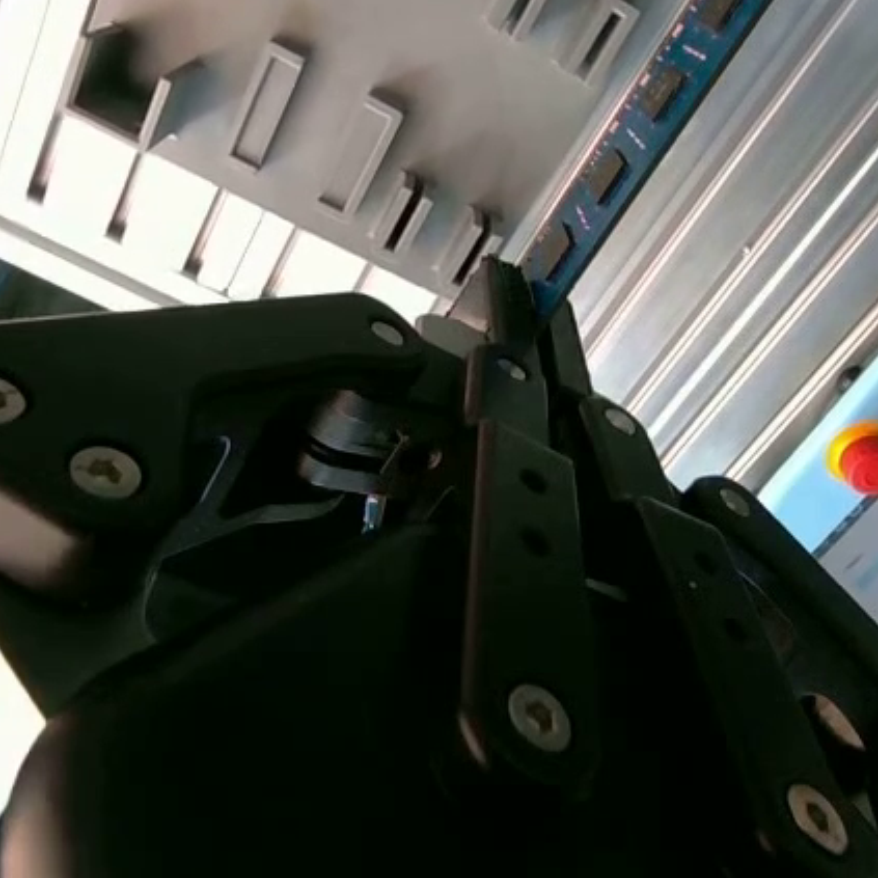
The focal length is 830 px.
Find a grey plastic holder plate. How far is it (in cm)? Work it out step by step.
Position in the image: (385, 73)
Edge pixels: (71, 91), (611, 91)
Size in the image = 611 − 71 = 540 px
Real size ≈ 22.8 cm
Depth = focal length × real size / size in the image = 830 × 22.8 / 540 = 35.0 cm
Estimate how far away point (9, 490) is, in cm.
7.1
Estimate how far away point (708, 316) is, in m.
0.426
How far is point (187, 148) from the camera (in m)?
0.375
